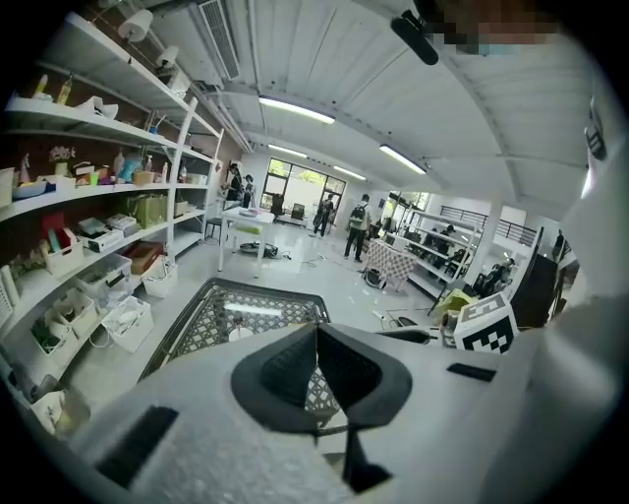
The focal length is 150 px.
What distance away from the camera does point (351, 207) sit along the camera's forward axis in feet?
17.47

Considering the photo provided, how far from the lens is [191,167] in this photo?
1860mm

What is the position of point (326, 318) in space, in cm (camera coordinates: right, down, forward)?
(5.4, 31.5, 66.0)

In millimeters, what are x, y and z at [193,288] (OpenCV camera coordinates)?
(-1308, 404, 1307)

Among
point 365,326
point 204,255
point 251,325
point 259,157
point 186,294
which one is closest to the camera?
point 251,325

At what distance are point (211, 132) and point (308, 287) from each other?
2.71 metres

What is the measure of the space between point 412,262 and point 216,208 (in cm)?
403.4

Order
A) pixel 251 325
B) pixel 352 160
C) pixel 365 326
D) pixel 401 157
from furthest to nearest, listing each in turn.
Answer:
pixel 352 160
pixel 401 157
pixel 365 326
pixel 251 325

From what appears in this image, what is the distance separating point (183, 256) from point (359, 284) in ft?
9.43

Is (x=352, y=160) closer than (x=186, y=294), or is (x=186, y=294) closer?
(x=186, y=294)

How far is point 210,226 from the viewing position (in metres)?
2.66

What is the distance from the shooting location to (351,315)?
175.0cm

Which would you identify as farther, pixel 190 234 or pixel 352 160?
pixel 352 160

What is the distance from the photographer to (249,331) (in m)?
0.39

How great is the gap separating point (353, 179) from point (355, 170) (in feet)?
2.15

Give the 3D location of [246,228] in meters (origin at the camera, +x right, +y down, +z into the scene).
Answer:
(-0.911, -0.296, 1.847)

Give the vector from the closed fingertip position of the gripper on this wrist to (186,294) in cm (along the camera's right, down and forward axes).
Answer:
(-131.6, 38.9, 108.8)

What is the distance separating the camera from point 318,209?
4.92 meters

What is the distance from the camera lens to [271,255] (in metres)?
2.59

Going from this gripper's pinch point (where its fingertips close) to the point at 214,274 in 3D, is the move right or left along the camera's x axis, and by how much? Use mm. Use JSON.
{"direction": "left", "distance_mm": 1287}

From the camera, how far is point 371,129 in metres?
2.31

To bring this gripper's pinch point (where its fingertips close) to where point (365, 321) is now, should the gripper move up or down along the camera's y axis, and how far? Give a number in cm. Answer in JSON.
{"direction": "down", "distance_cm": 82.3}

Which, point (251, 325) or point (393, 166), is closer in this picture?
point (251, 325)

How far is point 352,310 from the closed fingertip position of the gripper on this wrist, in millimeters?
1946

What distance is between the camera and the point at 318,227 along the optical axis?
18.220ft

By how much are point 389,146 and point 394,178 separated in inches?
101.68

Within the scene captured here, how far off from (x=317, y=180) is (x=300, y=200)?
0.95 m
